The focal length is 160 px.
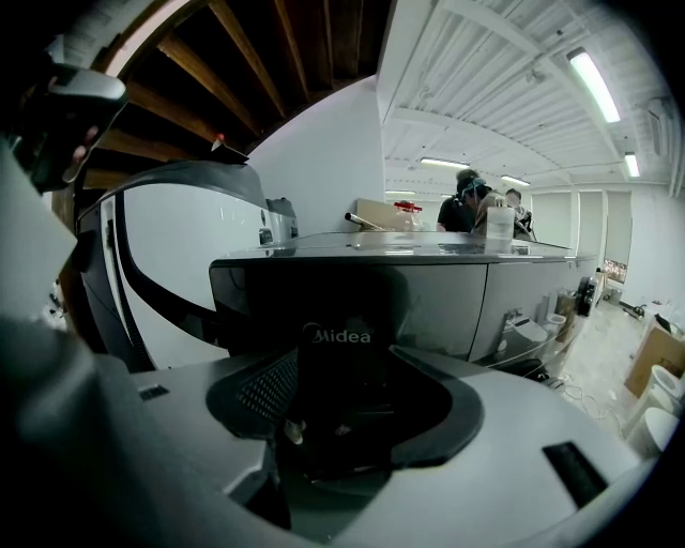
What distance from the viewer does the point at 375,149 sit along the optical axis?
133.2 centimetres

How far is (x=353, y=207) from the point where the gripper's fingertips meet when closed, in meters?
1.517

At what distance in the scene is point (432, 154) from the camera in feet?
9.930

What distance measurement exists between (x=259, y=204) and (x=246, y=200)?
0.096 m

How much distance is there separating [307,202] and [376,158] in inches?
31.23

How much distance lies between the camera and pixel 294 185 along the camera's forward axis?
135.7 cm

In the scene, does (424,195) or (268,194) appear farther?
(424,195)

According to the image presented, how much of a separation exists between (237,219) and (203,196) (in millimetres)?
91

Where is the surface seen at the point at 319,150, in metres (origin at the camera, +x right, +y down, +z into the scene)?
(-0.221, -1.105, 1.278)

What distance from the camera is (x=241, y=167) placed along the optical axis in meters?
0.345

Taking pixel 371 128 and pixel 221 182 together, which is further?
pixel 371 128

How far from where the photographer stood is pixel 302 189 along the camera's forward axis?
4.516 feet

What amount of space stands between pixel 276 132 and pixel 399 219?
1.400 m

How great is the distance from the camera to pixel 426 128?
6.781 feet

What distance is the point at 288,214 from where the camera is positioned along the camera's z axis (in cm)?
105.5

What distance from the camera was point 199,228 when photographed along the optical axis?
0.250 m

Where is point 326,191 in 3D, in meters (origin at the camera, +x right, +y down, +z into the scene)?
(-0.153, -0.734, 1.405)

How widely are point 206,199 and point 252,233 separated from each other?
0.480ft

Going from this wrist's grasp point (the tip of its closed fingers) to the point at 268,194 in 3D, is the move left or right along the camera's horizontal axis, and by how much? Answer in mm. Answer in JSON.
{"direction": "left", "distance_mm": 701}

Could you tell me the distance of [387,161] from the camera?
366.2 centimetres

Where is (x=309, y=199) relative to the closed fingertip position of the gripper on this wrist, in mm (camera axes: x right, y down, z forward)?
(-305, -707, 1304)

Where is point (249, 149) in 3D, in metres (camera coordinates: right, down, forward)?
(-0.873, -1.127, 1.166)

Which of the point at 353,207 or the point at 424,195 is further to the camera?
the point at 424,195

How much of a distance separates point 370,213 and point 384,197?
0.862ft

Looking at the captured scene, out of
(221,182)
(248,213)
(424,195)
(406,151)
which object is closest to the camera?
(221,182)

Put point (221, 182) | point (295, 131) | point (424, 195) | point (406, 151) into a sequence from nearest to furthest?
point (221, 182) < point (295, 131) < point (406, 151) < point (424, 195)
